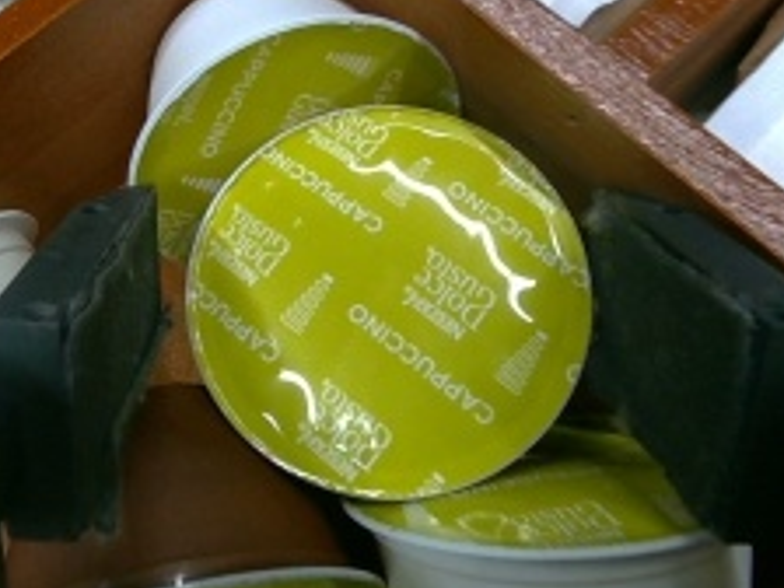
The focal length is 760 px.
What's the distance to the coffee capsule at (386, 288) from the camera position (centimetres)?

8.2 cm from the camera.

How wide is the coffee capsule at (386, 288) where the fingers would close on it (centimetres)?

4.5 cm wide.

